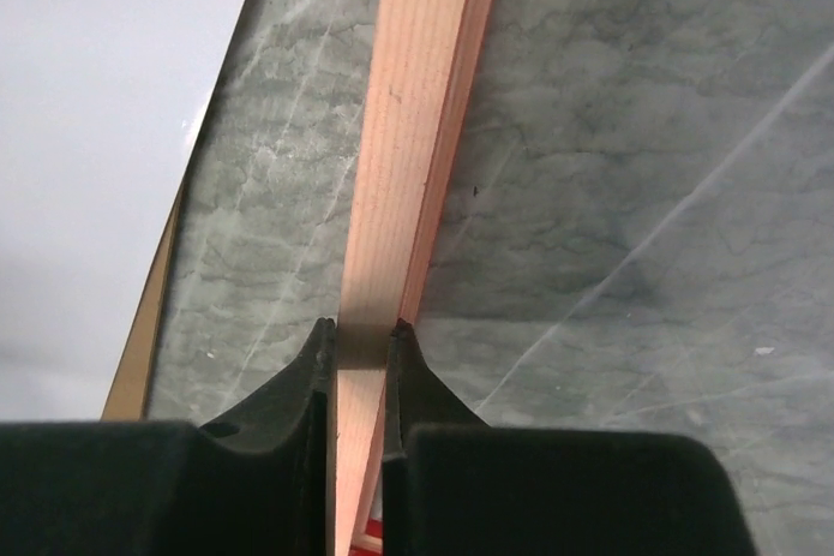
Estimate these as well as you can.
fingertip-to-white sheet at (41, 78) distance: 11 cm.
fingertip-to-wood strip at (433, 10) distance: 9 cm.
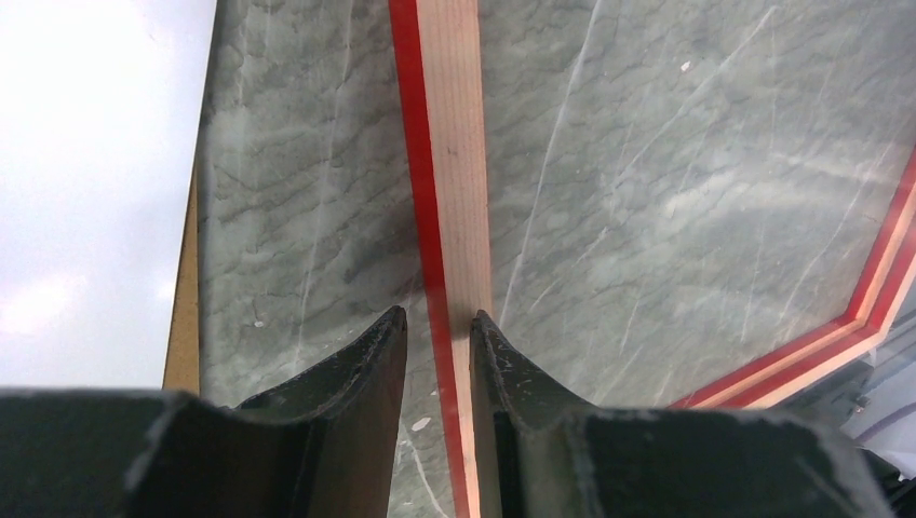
fingertip-to-wood strip at (183, 356) distance: 7 cm.
